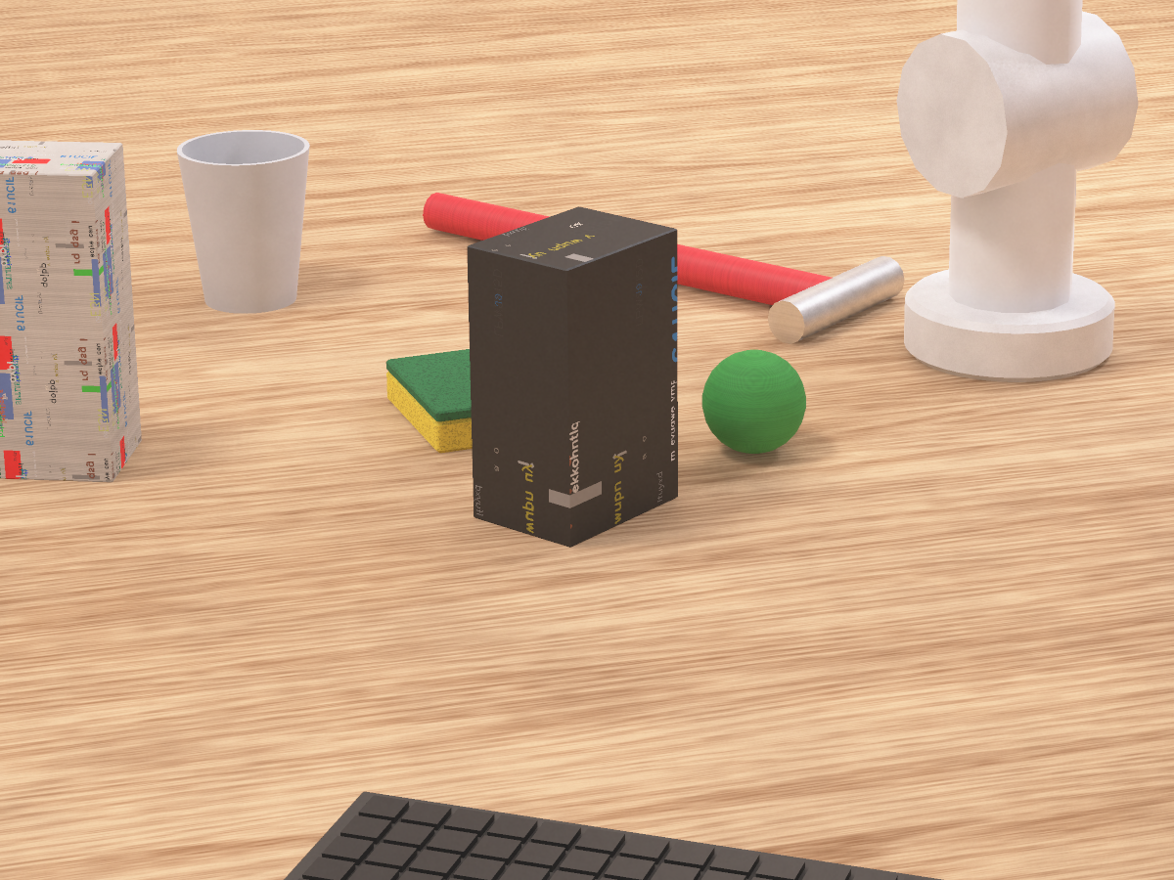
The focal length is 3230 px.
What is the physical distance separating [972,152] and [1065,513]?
25.6 centimetres

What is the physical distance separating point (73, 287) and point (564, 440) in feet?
0.92

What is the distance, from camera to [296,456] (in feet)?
5.81

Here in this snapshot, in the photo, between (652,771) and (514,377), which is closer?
(652,771)

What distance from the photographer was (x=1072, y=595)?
158.0cm

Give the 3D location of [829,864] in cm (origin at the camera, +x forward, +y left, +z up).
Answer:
(128.9, -9.7, -17.0)

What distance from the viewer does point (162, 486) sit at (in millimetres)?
1730

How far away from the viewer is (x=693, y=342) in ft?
6.37

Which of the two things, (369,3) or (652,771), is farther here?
(369,3)

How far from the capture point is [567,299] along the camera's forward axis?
5.238ft

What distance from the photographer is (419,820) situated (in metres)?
1.33

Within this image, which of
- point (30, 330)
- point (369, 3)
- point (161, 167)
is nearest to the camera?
point (30, 330)

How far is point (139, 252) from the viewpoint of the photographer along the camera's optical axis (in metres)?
2.12

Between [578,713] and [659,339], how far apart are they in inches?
10.64

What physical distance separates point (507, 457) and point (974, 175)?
1.170 ft

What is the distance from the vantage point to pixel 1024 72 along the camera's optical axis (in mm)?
1818

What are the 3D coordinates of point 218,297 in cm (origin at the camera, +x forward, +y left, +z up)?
(200.5, 22.9, 8.8)
